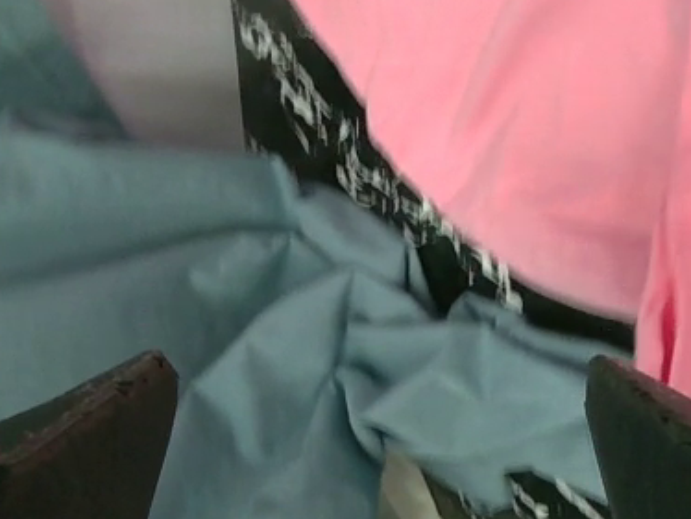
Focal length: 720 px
**Still short of the pink t-shirt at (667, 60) after the jaws advance 30 centimetres straight ahead?**
no

**In order to align with the pink t-shirt, should the arm translate left or right?**
right

